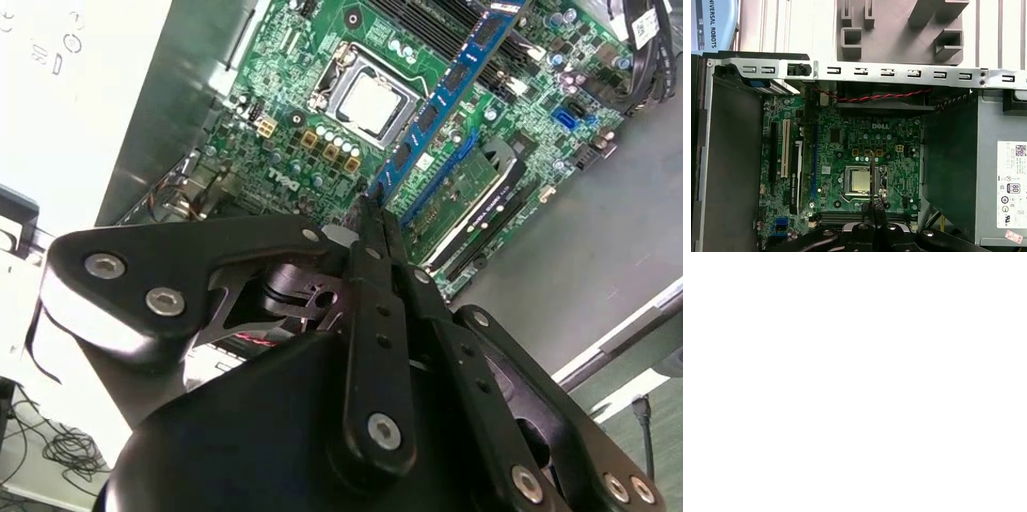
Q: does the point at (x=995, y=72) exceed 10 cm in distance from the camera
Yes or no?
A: yes
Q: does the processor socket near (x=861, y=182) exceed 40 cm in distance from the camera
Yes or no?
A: no
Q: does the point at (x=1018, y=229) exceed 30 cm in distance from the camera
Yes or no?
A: no
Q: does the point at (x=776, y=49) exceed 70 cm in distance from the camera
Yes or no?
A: no
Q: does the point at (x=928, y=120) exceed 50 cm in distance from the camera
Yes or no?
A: no
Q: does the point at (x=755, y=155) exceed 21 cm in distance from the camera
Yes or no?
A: yes
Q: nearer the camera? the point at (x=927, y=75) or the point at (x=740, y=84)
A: The point at (x=927, y=75) sits closer.
